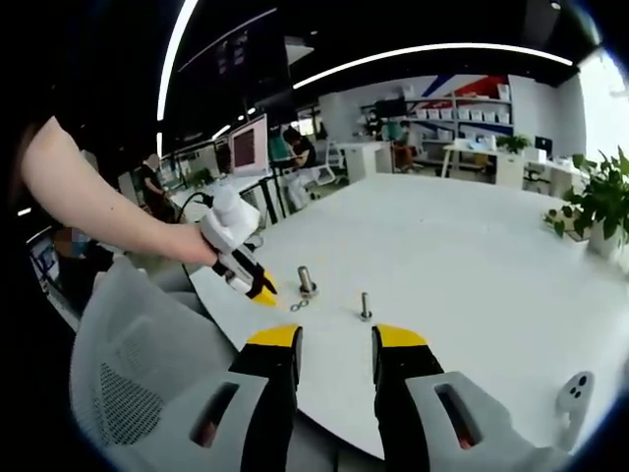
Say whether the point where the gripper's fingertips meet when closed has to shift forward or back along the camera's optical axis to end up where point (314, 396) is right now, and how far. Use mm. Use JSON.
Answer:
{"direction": "forward", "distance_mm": 90}

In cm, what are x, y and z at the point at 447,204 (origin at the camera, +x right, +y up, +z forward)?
(45.0, 11.9, 69.0)

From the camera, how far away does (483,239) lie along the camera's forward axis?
452mm

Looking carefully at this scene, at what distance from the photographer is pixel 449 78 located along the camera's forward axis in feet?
10.944

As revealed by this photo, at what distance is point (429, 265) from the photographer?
0.419 meters

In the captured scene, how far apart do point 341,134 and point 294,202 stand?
388.6 cm

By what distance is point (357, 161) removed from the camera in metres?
3.398

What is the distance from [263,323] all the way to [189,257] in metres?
0.194

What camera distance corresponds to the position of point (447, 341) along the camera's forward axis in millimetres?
249

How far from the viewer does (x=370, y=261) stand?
47.7 cm

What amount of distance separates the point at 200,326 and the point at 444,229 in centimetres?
65.5

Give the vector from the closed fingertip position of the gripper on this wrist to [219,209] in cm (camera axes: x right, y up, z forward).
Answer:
(-14.8, 8.8, 10.7)

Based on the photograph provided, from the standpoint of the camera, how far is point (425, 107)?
3.986 m

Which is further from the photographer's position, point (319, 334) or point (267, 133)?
point (267, 133)

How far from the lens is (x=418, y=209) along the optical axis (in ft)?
2.254

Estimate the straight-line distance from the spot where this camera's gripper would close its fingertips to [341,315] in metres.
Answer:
0.238

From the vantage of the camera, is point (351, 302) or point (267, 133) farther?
point (267, 133)

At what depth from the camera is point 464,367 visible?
0.202m

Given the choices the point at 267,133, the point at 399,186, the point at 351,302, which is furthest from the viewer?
the point at 399,186

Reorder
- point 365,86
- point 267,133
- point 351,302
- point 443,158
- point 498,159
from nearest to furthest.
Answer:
point 351,302 → point 267,133 → point 498,159 → point 443,158 → point 365,86

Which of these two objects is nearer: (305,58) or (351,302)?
(351,302)

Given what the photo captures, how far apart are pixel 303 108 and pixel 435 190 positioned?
19.652ft

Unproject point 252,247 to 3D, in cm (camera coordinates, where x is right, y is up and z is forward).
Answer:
(-23.9, -3.7, 62.0)

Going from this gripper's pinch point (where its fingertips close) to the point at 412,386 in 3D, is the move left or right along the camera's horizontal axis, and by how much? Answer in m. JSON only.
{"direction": "right", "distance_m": 0.017}

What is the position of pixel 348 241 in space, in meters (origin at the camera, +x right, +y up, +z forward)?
(0.055, -0.016, 0.576)

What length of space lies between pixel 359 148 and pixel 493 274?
3.353 metres

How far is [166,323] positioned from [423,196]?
0.924 metres
